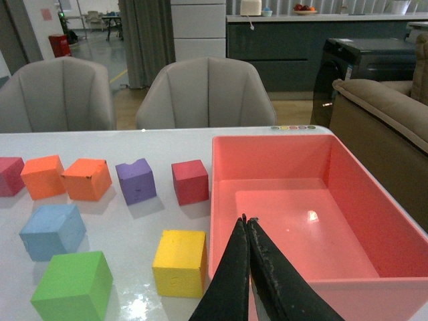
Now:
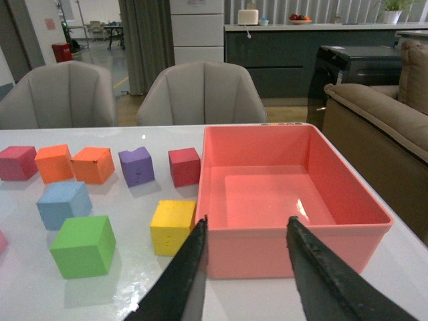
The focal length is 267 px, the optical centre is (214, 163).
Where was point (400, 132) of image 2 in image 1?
[417, 133]
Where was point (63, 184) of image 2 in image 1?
[51, 207]
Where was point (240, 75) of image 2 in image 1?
[247, 73]
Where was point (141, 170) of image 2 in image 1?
[141, 187]
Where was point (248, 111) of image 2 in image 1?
[256, 111]
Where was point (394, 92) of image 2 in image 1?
[407, 88]
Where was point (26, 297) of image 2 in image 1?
out of view
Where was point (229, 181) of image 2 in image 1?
[241, 198]
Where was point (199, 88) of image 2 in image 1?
[203, 87]
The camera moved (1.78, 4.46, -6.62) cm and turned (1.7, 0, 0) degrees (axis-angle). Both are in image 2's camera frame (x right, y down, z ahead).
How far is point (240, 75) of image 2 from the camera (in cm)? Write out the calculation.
In image 1: (247, 73)
Lens distortion: small
Without the rotation = (247, 73) rotated by (-1.7, 0, 0) degrees = (247, 82)
Shift in x = 247 − 240 = 7 px, too small to triangulate
Estimated depth ≈ 102.7 cm
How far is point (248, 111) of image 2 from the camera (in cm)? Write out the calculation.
In image 1: (256, 111)
Lens distortion: small
Without the rotation = (256, 111) rotated by (-1.7, 0, 0) degrees = (256, 119)
Shift in x = 256 − 248 = 8 px, too small to triangulate
Estimated depth ≈ 99.6 cm
